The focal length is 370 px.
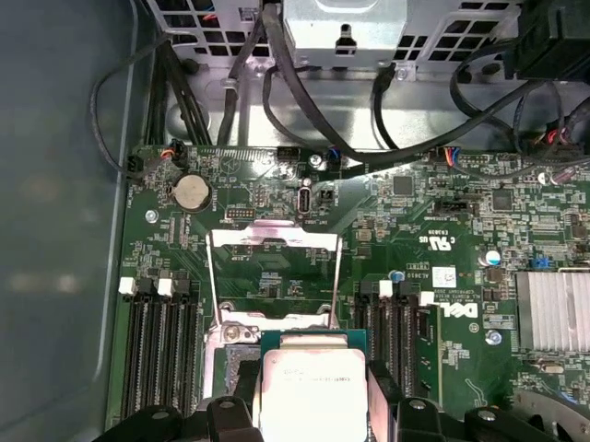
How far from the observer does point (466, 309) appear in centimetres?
20.3

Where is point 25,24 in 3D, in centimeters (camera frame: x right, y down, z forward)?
(-10.1, -7.6, 13.7)

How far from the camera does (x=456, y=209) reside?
0.206 metres

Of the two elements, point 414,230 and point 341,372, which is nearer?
point 341,372

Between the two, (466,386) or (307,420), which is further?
(466,386)

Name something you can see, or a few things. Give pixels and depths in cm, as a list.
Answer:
- ribbed silver heatsink (553, 308): 19.2 cm
- cover (274, 241): 20.8 cm
- green board (277, 277): 20.7 cm

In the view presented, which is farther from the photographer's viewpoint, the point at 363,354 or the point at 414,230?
the point at 414,230

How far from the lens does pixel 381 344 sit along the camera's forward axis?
7.77 inches

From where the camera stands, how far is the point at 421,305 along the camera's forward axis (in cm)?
18.6

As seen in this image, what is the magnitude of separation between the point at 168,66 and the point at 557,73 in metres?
0.216

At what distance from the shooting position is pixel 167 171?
21.7cm

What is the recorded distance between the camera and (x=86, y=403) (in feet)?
0.596

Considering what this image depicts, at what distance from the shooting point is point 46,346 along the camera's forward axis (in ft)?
0.501

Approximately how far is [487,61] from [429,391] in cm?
20.2

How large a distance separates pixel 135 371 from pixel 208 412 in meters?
0.115

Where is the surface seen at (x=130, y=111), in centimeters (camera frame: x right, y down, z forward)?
(-9.9, -6.9, 22.0)

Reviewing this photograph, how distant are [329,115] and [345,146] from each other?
0.056 meters

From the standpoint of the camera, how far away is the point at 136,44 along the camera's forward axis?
0.222 metres
